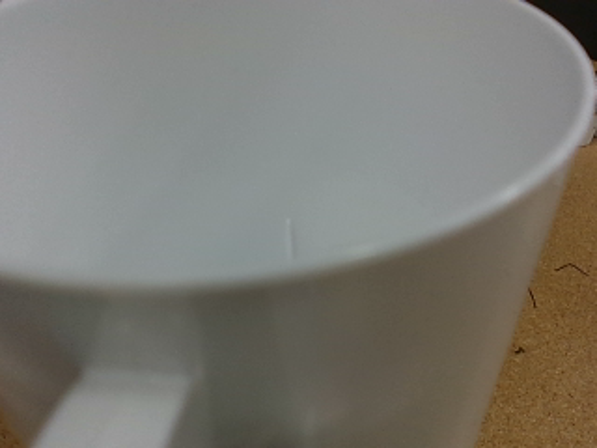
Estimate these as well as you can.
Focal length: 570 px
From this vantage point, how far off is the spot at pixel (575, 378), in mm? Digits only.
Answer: 403
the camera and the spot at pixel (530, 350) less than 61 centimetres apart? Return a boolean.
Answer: true
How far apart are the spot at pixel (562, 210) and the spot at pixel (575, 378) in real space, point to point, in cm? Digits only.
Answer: 22.0
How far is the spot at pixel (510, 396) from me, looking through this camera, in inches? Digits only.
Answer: 15.4
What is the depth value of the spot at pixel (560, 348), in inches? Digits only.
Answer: 16.8
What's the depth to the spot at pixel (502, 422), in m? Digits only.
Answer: 0.375
